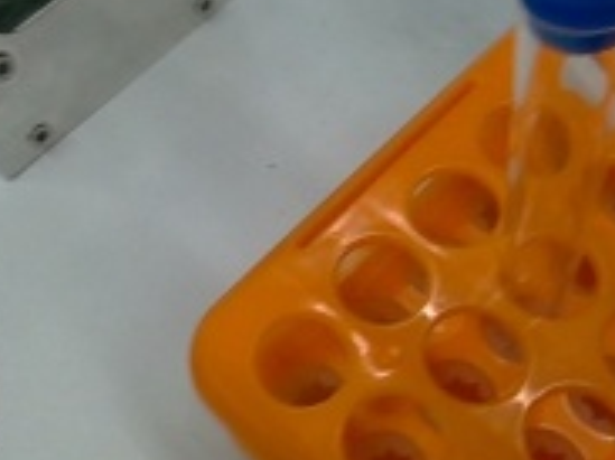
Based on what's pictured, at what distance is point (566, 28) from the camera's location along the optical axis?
0.08m

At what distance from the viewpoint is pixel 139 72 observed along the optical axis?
23.8 cm

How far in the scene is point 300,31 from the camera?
0.800ft

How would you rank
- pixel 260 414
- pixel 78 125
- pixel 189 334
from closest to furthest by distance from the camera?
pixel 260 414 < pixel 189 334 < pixel 78 125

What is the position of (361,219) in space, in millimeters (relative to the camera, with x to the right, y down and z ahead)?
(11, -2, 152)

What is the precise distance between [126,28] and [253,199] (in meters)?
0.07

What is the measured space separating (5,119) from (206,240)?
0.07m

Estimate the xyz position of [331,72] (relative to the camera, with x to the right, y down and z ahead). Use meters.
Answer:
(0.007, -0.050, 0.235)

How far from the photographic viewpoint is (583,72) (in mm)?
91

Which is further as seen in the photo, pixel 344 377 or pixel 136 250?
pixel 136 250

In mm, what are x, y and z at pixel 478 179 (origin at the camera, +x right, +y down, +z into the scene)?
(35, -10, 156)

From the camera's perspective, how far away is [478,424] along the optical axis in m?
0.13

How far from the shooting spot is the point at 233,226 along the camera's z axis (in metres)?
0.21

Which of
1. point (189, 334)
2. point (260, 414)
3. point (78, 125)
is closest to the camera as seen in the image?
point (260, 414)

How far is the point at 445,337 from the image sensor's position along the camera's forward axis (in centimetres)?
14.0

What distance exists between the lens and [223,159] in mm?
221

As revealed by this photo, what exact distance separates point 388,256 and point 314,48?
0.365 ft

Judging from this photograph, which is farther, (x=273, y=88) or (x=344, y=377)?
(x=273, y=88)

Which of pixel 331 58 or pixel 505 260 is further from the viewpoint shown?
pixel 331 58

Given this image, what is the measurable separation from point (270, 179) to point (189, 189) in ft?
0.08

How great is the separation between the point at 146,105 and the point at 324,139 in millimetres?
59

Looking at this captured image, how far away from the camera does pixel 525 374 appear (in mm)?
135
